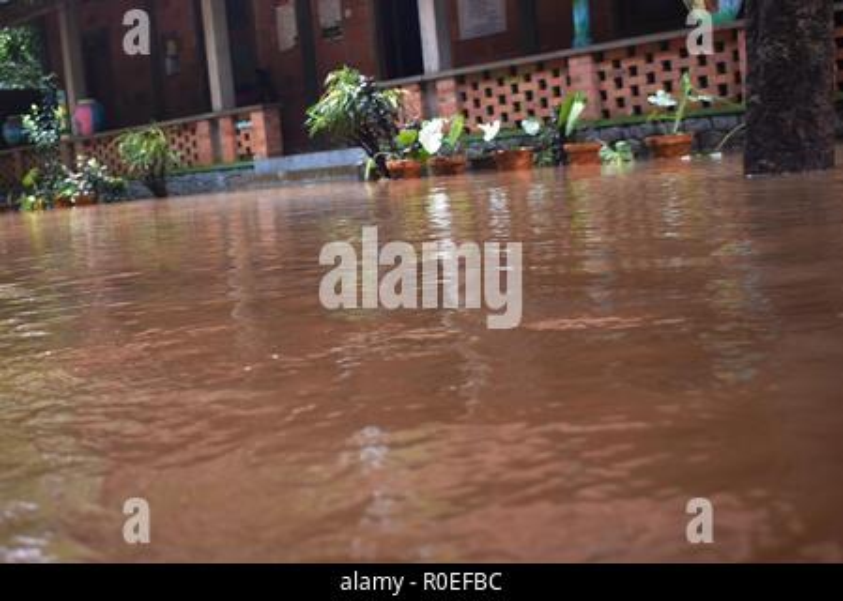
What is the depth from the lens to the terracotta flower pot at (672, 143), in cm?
895.3
